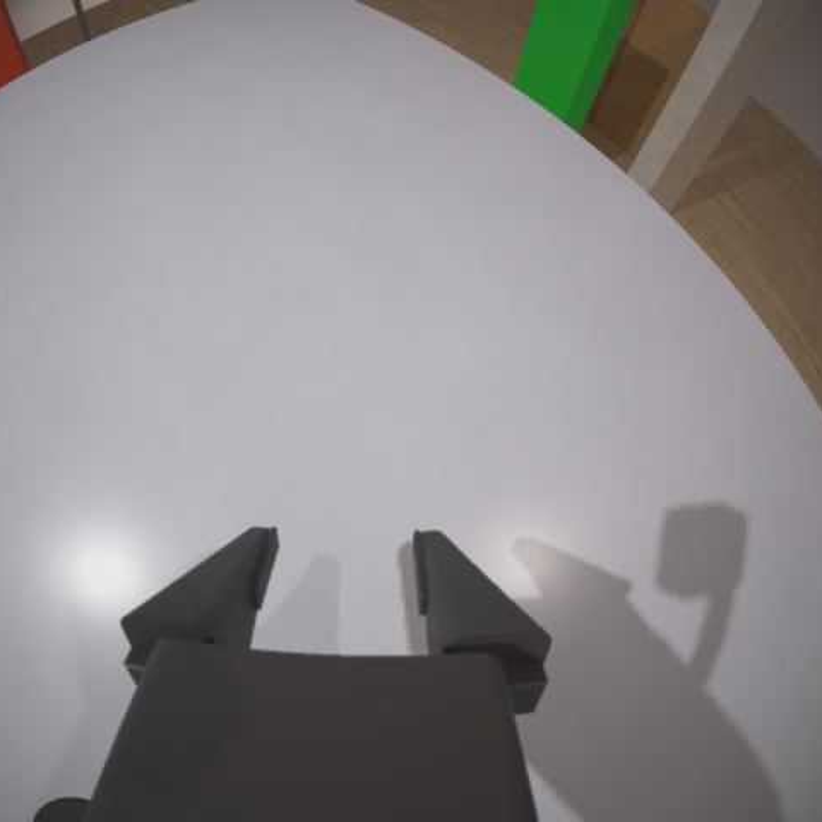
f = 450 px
Point 84,324 left of the gripper? Return a boolean. true
Would a move to the left bring the gripper in line with point 634,499? Return a boolean. false
Tell me whether the jaws would still fall short of point 79,362 once pushed 2.1 inches along their axis. Return a boolean. true
What lateral offset separates point 79,362 from the gripper's fingertips? (Unit: inches) Roughly is fine. 7 inches left
if the hand moves 10 inches straight ahead, does it still fall short of point 84,324
Return a boolean. false
Determine the axial distance between the fingertips and point 634,499. (Unit: inches) Roughly is fine. 3 inches
